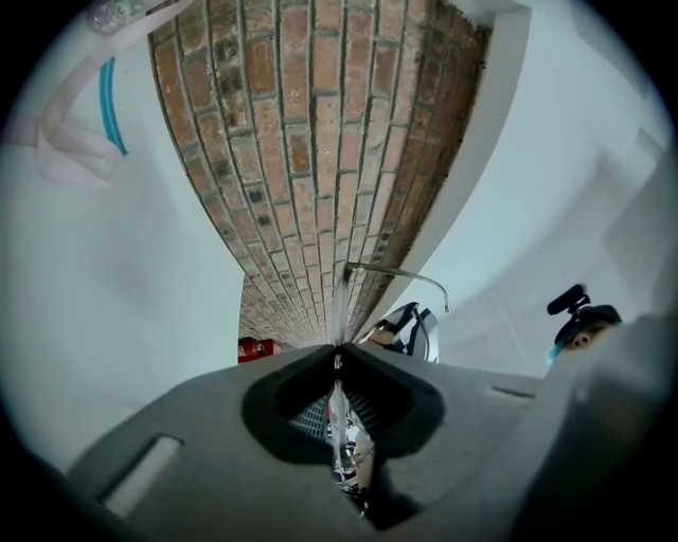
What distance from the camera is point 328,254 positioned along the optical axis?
60.9 centimetres

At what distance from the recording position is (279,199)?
378 mm

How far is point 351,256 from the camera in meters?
0.659

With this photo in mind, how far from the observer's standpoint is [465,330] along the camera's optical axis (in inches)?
40.68

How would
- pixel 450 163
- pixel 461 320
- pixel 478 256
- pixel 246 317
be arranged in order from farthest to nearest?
pixel 461 320 > pixel 246 317 > pixel 478 256 > pixel 450 163

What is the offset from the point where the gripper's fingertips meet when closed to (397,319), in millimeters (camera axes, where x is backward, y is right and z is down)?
(-64, 59, 4)

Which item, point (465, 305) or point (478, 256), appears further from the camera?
point (465, 305)

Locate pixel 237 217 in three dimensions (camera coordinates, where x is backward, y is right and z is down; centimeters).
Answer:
(-38.2, -27.6, -14.2)

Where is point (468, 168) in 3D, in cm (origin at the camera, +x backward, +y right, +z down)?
(-29.5, 32.3, -25.2)

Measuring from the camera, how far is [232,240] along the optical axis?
0.437m

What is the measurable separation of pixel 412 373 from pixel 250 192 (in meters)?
0.442

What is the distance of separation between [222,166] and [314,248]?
0.368 meters

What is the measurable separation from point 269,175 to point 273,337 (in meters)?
1.400

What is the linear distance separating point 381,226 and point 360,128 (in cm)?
32.8

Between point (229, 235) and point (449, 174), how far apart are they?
668 mm

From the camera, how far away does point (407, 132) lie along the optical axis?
302mm

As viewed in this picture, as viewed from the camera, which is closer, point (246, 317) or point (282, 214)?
point (282, 214)

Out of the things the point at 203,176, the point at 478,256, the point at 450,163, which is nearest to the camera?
the point at 203,176

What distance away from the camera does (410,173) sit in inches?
15.64

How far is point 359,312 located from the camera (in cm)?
130.7

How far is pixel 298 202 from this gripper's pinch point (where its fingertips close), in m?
0.391

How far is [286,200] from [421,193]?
0.419 m

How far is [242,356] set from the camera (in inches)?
47.57

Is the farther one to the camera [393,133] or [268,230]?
[268,230]

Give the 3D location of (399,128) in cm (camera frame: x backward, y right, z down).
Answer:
(-29.2, 14.3, -33.3)

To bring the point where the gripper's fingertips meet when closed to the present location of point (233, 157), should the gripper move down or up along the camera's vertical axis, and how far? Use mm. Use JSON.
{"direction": "up", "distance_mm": 294}

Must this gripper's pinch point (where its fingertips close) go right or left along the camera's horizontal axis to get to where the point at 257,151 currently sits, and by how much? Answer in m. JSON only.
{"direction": "left", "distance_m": 0.180}
